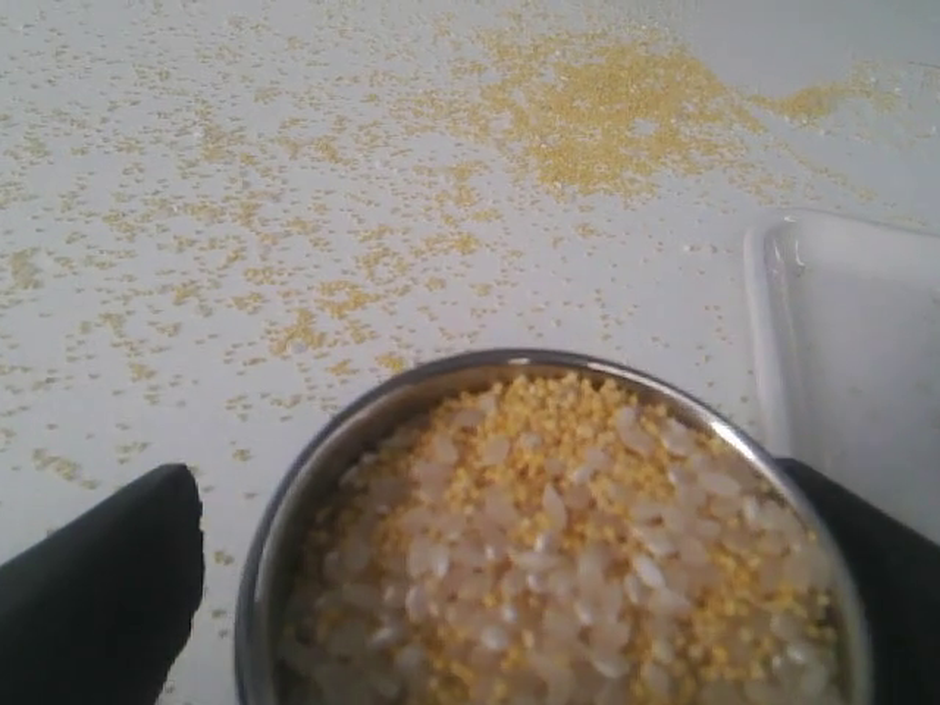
Query: Distance of the upright steel cup near (294, 500) from the gripper fingertips?
A: 0.083 m B: 0.040 m
Result: B
